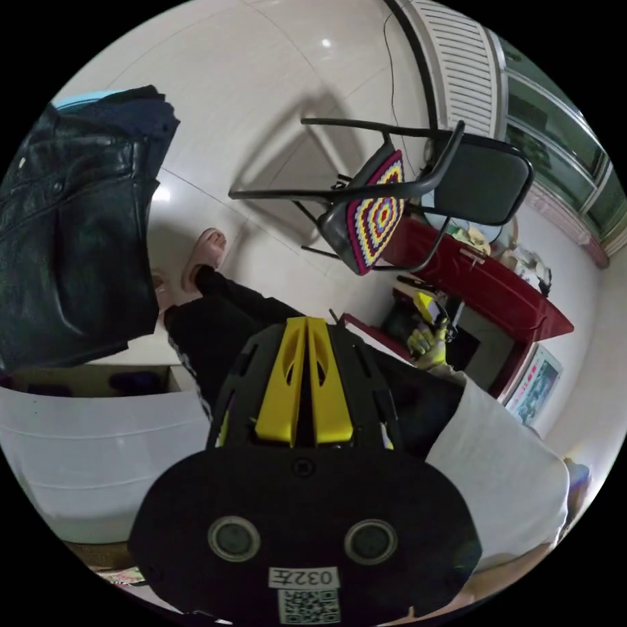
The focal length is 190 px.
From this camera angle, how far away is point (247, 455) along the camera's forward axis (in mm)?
46

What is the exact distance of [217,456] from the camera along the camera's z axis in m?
0.044

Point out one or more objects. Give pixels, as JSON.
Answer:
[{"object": "folded black leather jacket", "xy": [66, 237]}, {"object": "red cabinet", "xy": [488, 278]}, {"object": "storage box", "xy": [86, 96]}, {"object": "black chair", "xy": [420, 183]}]

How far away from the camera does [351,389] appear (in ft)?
0.249

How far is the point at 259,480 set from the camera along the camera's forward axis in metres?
0.040

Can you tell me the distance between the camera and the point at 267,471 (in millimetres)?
42

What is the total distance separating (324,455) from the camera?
0.047m
